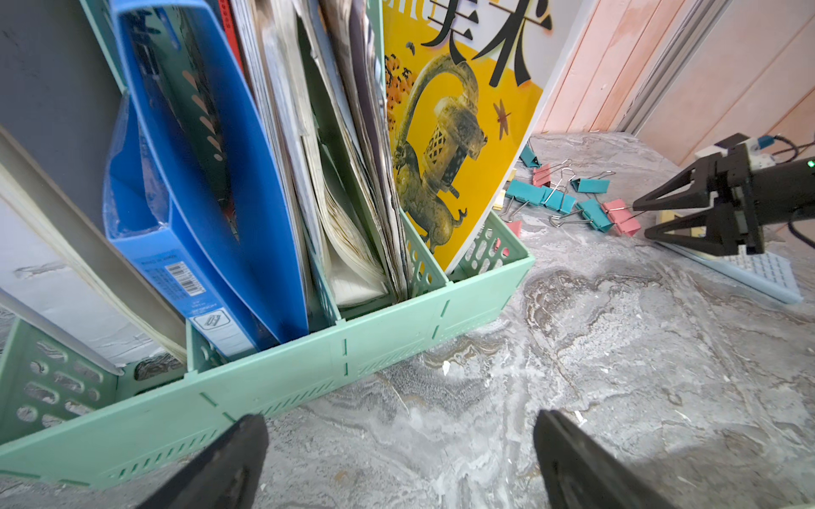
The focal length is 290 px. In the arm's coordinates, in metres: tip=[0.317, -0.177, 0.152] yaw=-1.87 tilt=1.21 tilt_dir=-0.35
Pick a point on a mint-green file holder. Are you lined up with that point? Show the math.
Mint-green file holder: at (145, 426)
Where the gripper would land if lowered straight down: (378, 482)
Error right in the picture ≈ -0.128 m
Error up in the picture ≈ 0.014 m
Picture right, in the arm's axes = (cos(yaw), sin(yaw)) = (cos(-1.87), sin(-1.87)) = (-0.295, -0.956)
Picture up, in the arm's axes = (-sin(yaw), cos(yaw)) = (0.956, -0.295)
Move = error right × picture right + error up × picture up = -0.128 × (-0.295, -0.956) + 0.014 × (0.956, -0.295) = (0.051, 0.118) m
New position = tip + move = (0.317, -0.177) + (0.051, 0.118) = (0.368, -0.059) m
Length of the move = √(0.051² + 0.118²) = 0.129 m
Lined up (within 0.02 m)? 0.129 ≥ 0.02, so no
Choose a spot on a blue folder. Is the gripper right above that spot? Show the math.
Blue folder: at (270, 299)
Where the gripper would land if lowered straight down: (378, 482)
Error right in the picture ≈ -0.076 m
Error up in the picture ≈ 0.076 m
Picture right, in the arm's axes = (cos(yaw), sin(yaw)) = (cos(-1.87), sin(-1.87)) = (-0.295, -0.956)
Picture up, in the arm's axes = (-sin(yaw), cos(yaw)) = (0.956, -0.295)
Move = error right × picture right + error up × picture up = -0.076 × (-0.295, -0.956) + 0.076 × (0.956, -0.295) = (0.095, 0.050) m
New position = tip + move = (0.317, -0.177) + (0.095, 0.050) = (0.412, -0.127) m
Length of the move = √(0.095² + 0.050²) = 0.107 m
Lined up (within 0.02 m)? 0.107 ≥ 0.02, so no
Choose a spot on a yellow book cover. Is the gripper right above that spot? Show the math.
Yellow book cover: at (473, 55)
Where the gripper would land if lowered straight down: (378, 482)
Error right in the picture ≈ 0.049 m
Error up in the picture ≈ 0.216 m
Picture right, in the arm's axes = (cos(yaw), sin(yaw)) = (cos(-1.87), sin(-1.87)) = (-0.295, -0.956)
Picture up, in the arm's axes = (-sin(yaw), cos(yaw)) = (0.956, -0.295)
Move = error right × picture right + error up × picture up = 0.049 × (-0.295, -0.956) + 0.216 × (0.956, -0.295) = (0.192, -0.111) m
New position = tip + move = (0.317, -0.177) + (0.192, -0.111) = (0.509, -0.288) m
Length of the move = √(0.192² + (-0.111)²) = 0.222 m
Lined up (within 0.02 m)? 0.222 ≥ 0.02, so no
